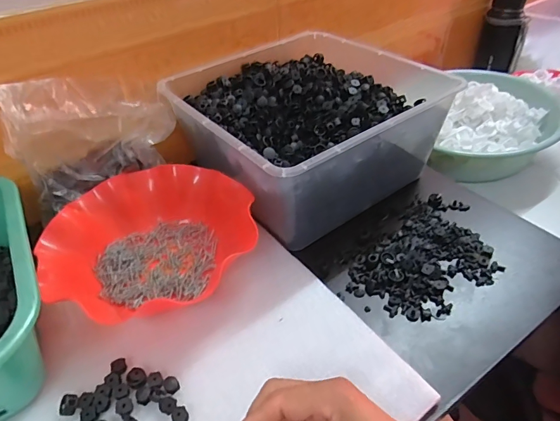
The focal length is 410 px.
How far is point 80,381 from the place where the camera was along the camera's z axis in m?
0.37

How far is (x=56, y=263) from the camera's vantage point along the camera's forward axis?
435 mm

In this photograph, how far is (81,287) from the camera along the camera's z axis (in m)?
0.43

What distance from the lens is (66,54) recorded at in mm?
498

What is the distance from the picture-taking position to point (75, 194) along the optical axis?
49.5cm

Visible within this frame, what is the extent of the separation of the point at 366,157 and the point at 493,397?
0.58 meters

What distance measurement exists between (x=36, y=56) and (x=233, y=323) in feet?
1.27

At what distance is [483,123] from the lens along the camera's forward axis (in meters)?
0.73

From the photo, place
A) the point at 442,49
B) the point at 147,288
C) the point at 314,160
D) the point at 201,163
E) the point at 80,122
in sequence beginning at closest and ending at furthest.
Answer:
the point at 314,160, the point at 147,288, the point at 80,122, the point at 201,163, the point at 442,49

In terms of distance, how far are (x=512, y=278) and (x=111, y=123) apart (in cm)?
53.0

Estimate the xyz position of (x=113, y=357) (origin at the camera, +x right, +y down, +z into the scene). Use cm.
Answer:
(-15.8, 13.9, 38.6)

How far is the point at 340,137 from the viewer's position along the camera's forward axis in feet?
1.77

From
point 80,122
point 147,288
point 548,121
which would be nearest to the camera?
point 147,288

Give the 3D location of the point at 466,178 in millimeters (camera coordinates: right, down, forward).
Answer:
(329, -56, 718)

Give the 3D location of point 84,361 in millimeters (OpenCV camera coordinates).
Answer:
(-186, 144, 387)

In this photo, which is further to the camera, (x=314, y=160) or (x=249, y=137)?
(x=249, y=137)

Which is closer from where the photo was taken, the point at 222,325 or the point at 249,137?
the point at 222,325

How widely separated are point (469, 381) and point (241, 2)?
558 millimetres

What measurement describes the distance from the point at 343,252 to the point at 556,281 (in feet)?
0.74

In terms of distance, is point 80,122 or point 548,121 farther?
point 548,121

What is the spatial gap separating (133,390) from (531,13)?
4.209ft

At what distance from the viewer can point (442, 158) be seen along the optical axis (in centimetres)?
69.3

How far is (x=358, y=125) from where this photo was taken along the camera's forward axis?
54.1 cm
